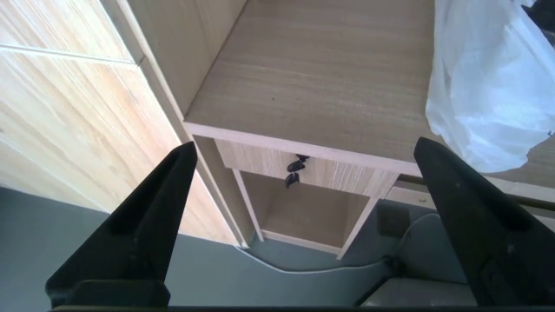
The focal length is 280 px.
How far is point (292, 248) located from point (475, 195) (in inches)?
38.96

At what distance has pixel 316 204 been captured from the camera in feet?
3.207

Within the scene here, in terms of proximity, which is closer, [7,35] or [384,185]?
[7,35]

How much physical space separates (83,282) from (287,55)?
0.473 meters

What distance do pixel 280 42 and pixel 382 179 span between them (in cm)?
29.6

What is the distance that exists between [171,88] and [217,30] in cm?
16.2

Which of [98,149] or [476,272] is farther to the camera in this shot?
[98,149]

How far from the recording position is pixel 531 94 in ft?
0.883

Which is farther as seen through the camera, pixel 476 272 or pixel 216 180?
pixel 216 180

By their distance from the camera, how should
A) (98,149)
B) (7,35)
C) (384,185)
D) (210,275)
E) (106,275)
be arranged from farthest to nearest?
(210,275) > (98,149) > (384,185) > (7,35) > (106,275)

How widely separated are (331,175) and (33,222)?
1252mm

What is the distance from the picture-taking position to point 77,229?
1092 millimetres

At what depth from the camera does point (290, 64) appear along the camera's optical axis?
474mm

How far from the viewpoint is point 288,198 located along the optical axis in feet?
3.253

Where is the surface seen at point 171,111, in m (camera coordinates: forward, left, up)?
(0.398, 0.149, 0.062)

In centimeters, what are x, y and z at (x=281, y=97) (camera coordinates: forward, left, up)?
(43.5, -0.7, 8.8)

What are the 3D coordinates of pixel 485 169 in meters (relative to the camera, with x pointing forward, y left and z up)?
(0.332, -0.247, -0.017)

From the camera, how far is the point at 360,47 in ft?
1.618

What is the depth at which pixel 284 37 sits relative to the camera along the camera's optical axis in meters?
0.514

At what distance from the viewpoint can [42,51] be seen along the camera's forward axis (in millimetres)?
332

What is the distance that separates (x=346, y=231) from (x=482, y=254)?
805mm

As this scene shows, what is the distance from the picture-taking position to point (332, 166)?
17.66 inches

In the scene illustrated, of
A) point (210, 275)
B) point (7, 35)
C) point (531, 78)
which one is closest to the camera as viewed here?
point (531, 78)
